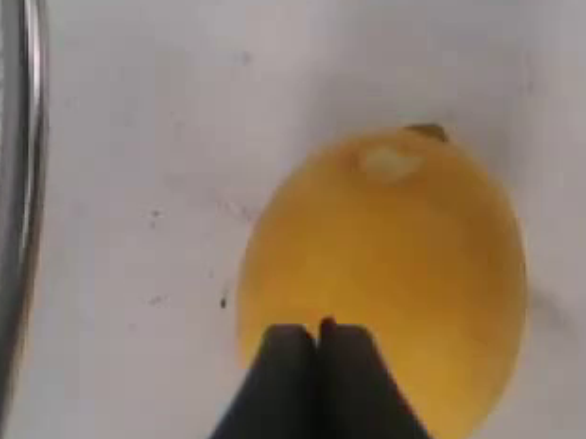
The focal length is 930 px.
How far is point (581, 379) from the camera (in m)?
0.209
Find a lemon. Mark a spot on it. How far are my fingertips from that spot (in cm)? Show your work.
Where the fingertips would meet: pixel (315, 393), depth ~ 12.0 cm
Lemon: pixel (390, 254), depth ~ 16.0 cm
Ahead = object depth - fingertip depth = 16.0 - 12.0 = 4.0 cm
Right of the fingertips ~ 1.3 cm
Down from the fingertips ~ -1.3 cm
Total distance = sqrt(ahead**2 + right**2 + down**2) = sqrt(4.0**2 + 1.3**2 + (-1.3)**2) = 4.4 cm
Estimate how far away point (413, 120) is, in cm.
22.2
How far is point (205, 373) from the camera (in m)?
0.209
